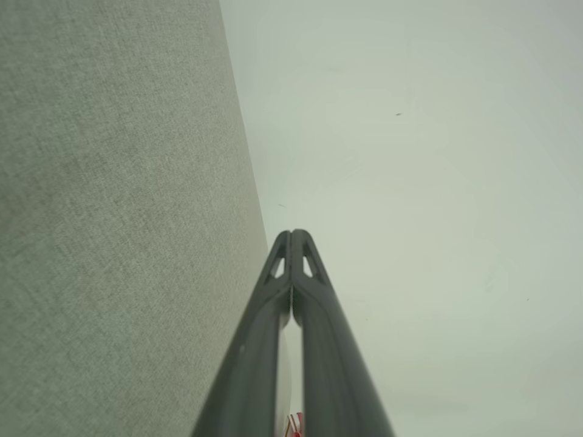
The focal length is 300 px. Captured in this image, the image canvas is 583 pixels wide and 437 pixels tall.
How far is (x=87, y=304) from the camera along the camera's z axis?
0.159 meters

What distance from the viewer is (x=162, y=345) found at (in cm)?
22.1

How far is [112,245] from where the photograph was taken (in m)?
0.179

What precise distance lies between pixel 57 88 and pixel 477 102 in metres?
0.536

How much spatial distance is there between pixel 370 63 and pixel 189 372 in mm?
487

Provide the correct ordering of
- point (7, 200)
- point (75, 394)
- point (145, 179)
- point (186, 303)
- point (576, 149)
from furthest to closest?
point (576, 149), point (186, 303), point (145, 179), point (75, 394), point (7, 200)

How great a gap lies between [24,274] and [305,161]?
44.8cm

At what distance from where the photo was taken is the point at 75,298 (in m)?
0.151

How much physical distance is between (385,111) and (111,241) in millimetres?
450

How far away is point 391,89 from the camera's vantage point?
0.476 m

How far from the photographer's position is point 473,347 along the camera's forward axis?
25.48 inches

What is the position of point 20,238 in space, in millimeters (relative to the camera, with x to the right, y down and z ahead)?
(-122, 9, 126)

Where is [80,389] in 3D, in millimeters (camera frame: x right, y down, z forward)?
(-114, 93, 150)

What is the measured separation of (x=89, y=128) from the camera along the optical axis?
16.8 cm

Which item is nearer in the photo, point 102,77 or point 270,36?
point 102,77

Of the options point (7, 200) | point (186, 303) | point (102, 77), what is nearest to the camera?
point (7, 200)

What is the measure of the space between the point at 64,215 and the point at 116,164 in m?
0.052

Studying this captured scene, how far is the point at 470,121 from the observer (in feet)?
1.566

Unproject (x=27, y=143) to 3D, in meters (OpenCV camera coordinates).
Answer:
(-0.122, -0.035, 0.132)

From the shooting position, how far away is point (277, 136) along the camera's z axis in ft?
1.705

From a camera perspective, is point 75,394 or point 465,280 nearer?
point 75,394

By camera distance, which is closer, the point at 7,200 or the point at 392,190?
the point at 7,200

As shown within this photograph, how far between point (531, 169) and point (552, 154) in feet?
0.123
